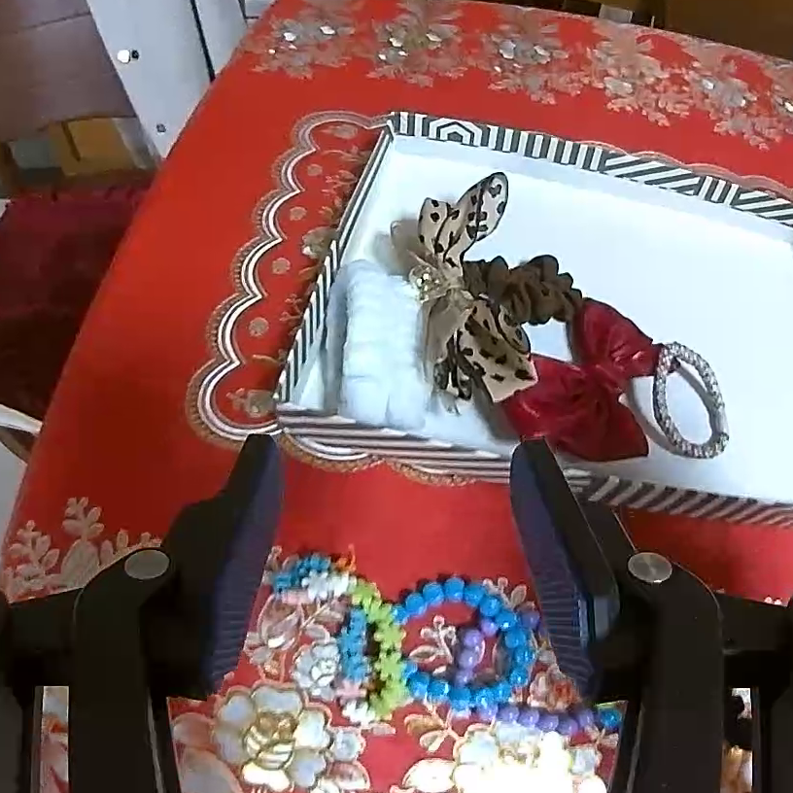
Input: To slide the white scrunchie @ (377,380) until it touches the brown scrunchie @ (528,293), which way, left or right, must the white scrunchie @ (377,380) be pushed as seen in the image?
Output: right
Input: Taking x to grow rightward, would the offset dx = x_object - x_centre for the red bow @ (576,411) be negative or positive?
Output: positive
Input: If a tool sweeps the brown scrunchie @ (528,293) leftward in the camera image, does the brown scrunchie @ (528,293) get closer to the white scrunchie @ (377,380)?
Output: yes
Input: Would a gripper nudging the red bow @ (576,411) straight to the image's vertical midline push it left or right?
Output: left
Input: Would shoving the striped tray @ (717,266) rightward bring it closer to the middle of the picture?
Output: no
